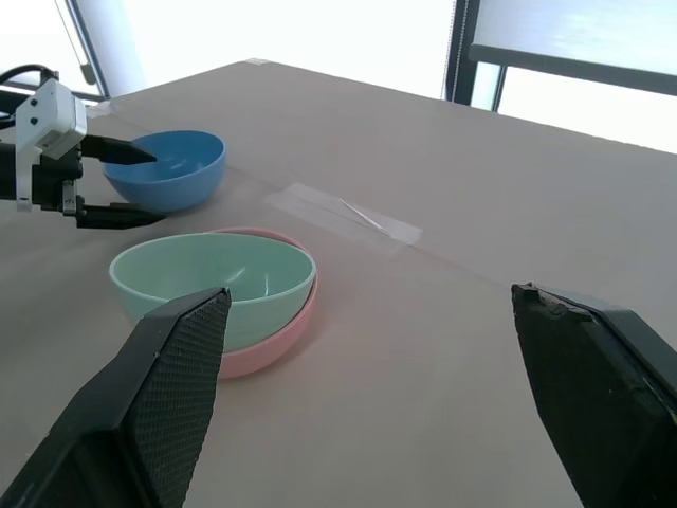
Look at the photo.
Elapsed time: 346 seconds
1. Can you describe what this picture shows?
A robot gripper's two black fingers frame a grey table holding a green bowl nested in a pink one, while another gripper at the left holds its fingers around a blue bowl near bright windows.
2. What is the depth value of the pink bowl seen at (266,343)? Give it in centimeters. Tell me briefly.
About 27.1 centimeters.
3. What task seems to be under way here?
The robot arms appear to be stacking bowls.
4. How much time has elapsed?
The elapsed time is 346 seconds.
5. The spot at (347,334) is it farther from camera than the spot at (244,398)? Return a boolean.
true
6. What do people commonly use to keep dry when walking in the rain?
People commonly use an umbrella.
